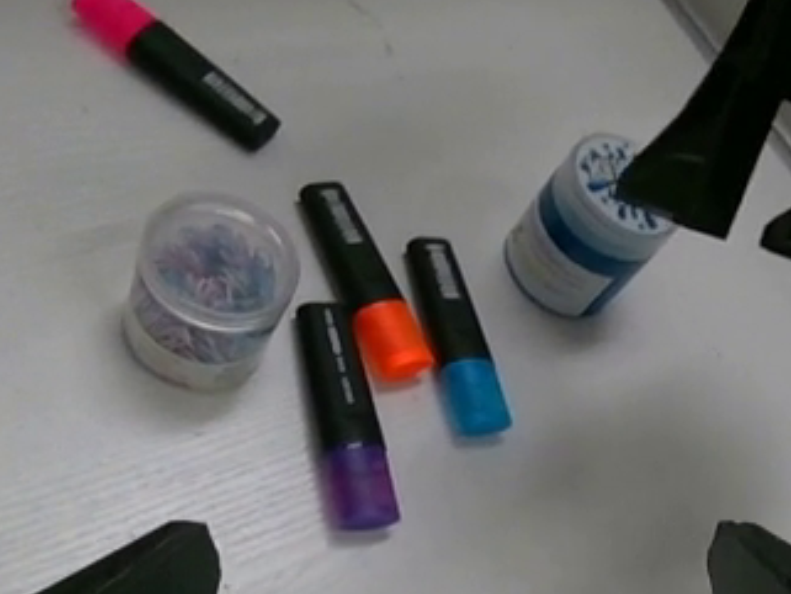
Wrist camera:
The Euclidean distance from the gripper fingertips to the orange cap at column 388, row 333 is 291 millimetres.
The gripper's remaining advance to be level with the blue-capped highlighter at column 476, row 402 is 203 millimetres.
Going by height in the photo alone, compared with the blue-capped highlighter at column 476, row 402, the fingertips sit lower.
